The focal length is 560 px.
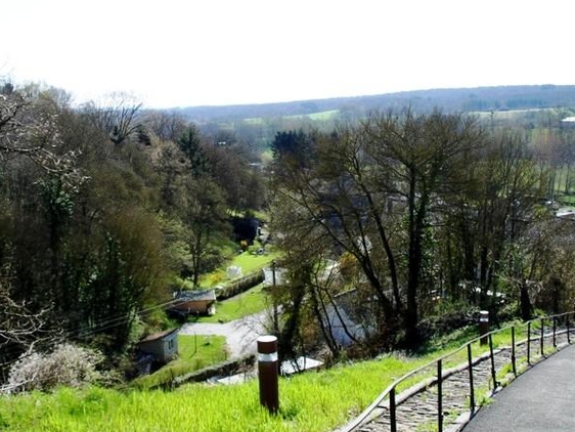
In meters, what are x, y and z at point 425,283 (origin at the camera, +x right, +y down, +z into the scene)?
(6.64, 3.23, 27.20)

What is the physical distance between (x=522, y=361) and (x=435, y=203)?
1053 centimetres

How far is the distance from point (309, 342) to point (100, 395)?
23.2 m

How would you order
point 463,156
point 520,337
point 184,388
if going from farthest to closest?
point 463,156 > point 520,337 > point 184,388

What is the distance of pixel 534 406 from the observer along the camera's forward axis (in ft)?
24.5

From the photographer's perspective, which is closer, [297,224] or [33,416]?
[33,416]

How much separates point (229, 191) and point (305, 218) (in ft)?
144

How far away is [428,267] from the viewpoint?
1055 inches

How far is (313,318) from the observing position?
2587cm

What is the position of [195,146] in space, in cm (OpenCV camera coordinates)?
(-1032, -778, 6324)

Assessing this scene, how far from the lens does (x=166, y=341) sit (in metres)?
34.9

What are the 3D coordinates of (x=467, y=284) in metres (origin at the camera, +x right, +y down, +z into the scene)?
(8.40, 3.18, 26.39)

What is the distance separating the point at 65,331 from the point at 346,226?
13878mm

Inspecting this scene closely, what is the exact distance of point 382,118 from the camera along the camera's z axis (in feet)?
69.6

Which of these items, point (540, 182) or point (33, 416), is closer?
point (33, 416)

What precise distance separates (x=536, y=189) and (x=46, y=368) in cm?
2298

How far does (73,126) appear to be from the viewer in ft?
104

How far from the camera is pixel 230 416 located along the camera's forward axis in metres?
5.72

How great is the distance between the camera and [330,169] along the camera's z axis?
68.3 ft

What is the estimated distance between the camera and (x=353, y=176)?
2091 centimetres

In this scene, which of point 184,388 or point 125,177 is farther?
point 125,177

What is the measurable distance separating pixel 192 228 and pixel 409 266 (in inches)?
1148

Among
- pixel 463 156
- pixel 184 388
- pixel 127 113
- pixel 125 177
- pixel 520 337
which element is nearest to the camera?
pixel 184 388
